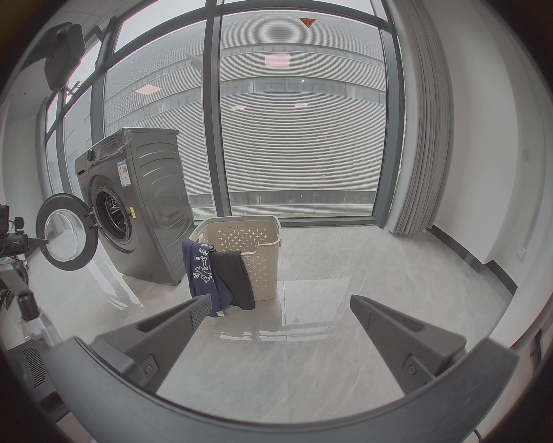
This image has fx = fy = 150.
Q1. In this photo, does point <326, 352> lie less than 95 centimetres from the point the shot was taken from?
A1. yes

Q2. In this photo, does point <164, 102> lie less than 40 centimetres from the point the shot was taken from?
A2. no

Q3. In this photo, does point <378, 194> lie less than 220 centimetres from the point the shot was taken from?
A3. yes

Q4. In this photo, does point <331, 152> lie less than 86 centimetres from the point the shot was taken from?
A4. no

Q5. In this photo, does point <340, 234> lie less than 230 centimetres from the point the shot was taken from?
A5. yes

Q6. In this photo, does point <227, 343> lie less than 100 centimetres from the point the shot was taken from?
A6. yes

